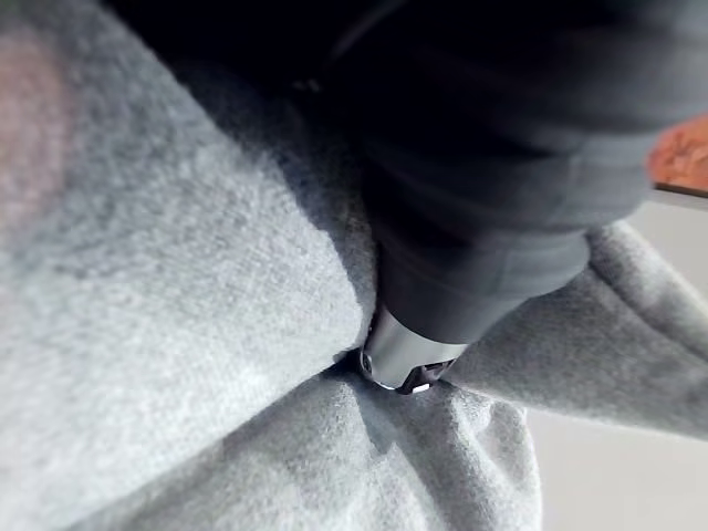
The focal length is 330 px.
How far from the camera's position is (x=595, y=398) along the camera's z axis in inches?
3.03

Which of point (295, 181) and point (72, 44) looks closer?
point (72, 44)

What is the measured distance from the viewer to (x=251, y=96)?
56 mm

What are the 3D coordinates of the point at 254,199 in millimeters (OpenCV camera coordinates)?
(-18, -13, 57)

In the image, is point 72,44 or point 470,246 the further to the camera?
point 470,246

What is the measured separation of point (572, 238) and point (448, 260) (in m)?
0.025

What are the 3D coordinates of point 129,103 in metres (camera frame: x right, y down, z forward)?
(-0.031, -0.023, 0.044)

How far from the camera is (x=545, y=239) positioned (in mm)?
62

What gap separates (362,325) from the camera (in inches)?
2.96

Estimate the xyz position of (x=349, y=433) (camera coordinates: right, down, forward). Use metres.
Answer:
(-0.003, 0.037, 0.080)

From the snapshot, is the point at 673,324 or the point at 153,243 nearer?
the point at 153,243

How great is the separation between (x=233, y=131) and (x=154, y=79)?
1.2 cm

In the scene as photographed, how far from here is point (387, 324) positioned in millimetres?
75

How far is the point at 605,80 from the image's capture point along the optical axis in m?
0.043

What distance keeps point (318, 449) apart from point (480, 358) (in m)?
0.048

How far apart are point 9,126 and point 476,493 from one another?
0.365 ft

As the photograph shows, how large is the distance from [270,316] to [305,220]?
0.064 ft

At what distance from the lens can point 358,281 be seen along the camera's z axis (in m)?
0.069

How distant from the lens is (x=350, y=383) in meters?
0.090

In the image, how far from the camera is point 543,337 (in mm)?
72
